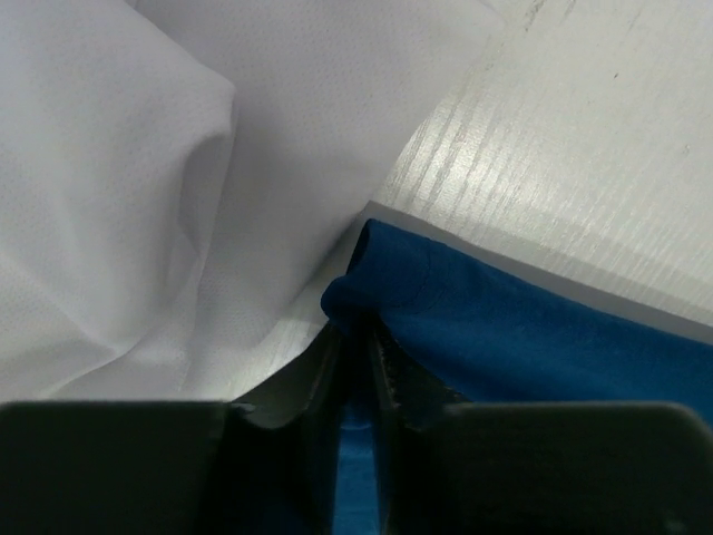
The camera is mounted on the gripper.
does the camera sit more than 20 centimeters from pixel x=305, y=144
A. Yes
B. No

B.

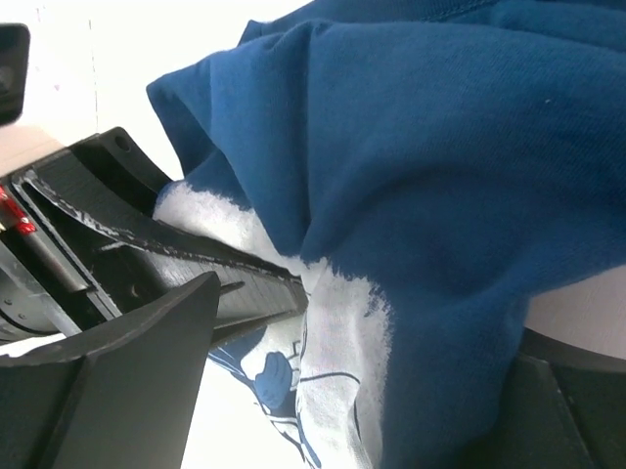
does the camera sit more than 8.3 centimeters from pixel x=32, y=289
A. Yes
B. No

A.

